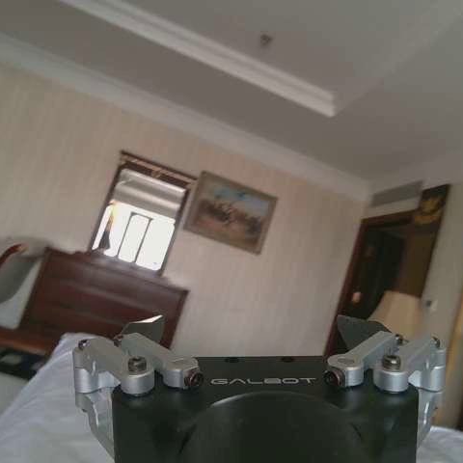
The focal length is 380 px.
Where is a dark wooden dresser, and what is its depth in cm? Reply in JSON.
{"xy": [87, 293], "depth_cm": 291.9}
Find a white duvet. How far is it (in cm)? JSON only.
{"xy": [41, 426], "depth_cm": 81.0}
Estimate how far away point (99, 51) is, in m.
2.964
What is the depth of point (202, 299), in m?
3.566
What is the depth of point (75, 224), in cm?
334.7
